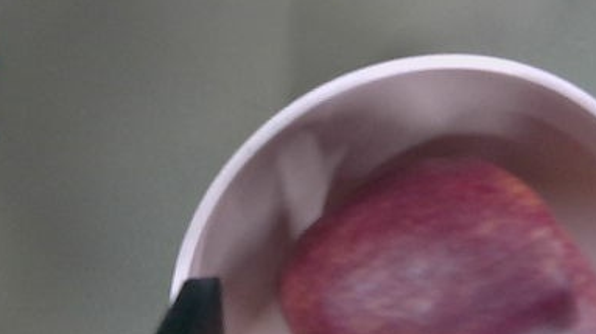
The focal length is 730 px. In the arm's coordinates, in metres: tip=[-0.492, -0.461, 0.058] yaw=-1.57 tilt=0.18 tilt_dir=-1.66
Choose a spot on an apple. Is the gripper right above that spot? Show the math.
Apple: at (452, 320)
Going straight down, the gripper lands at: (414, 290)
Offset right in the picture ≈ 0.008 m
Offset up in the picture ≈ -0.007 m
Picture right, in the arm's axes = (cos(yaw), sin(yaw)) = (cos(-1.57), sin(-1.57)) = (0.001, -1.000)
Picture up, in the arm's axes = (-sin(yaw), cos(yaw)) = (1.000, 0.001)
Move = offset right × picture right + offset up × picture up = 0.008 × (0.001, -1.000) + (-0.007) × (1.000, 0.001) = (-0.007, -0.008) m
Target = tip + move = (-0.492, -0.461) + (-0.007, -0.008) = (-0.499, -0.469) m
Distance to move = √((-0.007)² + (-0.008)²) = 0.011 m
Lined up (within 0.02 m)? 0.011 < 0.02, so yes
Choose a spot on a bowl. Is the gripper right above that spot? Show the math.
Bowl: at (509, 114)
Going straight down, the gripper lands at: (414, 290)
Offset right in the picture ≈ 0.031 m
Offset up in the picture ≈ 0.034 m
Picture right, in the arm's axes = (cos(yaw), sin(yaw)) = (cos(-1.57), sin(-1.57)) = (0.001, -1.000)
Picture up, in the arm's axes = (-sin(yaw), cos(yaw)) = (1.000, 0.001)
Move = offset right × picture right + offset up × picture up = 0.031 × (0.001, -1.000) + 0.034 × (1.000, 0.001) = (0.034, -0.031) m
Target = tip + move = (-0.492, -0.461) + (0.034, -0.031) = (-0.458, -0.492) m
Distance to move = √(0.034² + (-0.031)²) = 0.046 m
Lined up (within 0.02 m)? 0.046 ≥ 0.02, so no
